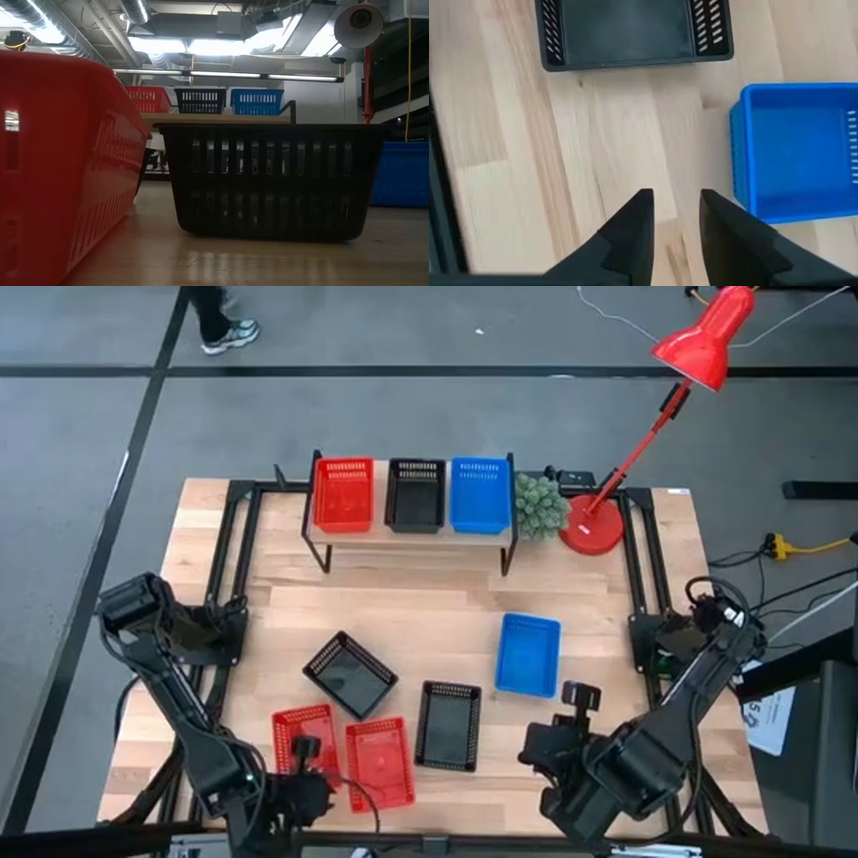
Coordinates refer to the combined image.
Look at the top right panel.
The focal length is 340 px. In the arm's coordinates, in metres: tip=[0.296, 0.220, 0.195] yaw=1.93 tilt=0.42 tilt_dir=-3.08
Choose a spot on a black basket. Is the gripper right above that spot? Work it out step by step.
Black basket: pixel (626, 11)
Spot straight below the gripper: (630, 175)
Gap right in the image ~ -0.005 m
Gap up in the image ~ 0.156 m
Image right, in the arm's axes = (cos(yaw), sin(yaw)) = (cos(1.93), sin(1.93)) = (-0.352, 0.936)
Image up, in the arm's axes = (-sin(yaw), cos(yaw)) = (-0.936, -0.352)
Move = gap right * image right + gap up * image up = -0.005 * (-0.352, 0.936) + 0.156 * (-0.936, -0.352) = (-0.144, -0.060) m
Target = tip + move = (0.296, 0.220) + (-0.144, -0.060) = (0.152, 0.160) m
Length of the move = sqrt((-0.144)**2 + (-0.060)**2) = 0.156 m
Lined up (within 0.02 m)? 0.156 >= 0.02, so no
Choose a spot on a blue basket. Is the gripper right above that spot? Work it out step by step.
Blue basket: pixel (822, 151)
Spot straight below the gripper: (630, 175)
Gap right in the image ~ 0.205 m
Gap up in the image ~ 0.025 m
Image right, in the arm's axes = (cos(yaw), sin(yaw)) = (cos(1.93), sin(1.93)) = (-0.352, 0.936)
Image up, in the arm's axes = (-sin(yaw), cos(yaw)) = (-0.936, -0.352)
Move = gap right * image right + gap up * image up = 0.205 * (-0.352, 0.936) + 0.025 * (-0.936, -0.352) = (-0.096, 0.183) m
Target = tip + move = (0.296, 0.220) + (-0.096, 0.183) = (0.200, 0.403) m
Length of the move = sqrt((-0.096)**2 + 0.183**2) = 0.207 m
Lined up (within 0.02 m)? 0.207 >= 0.02, so no
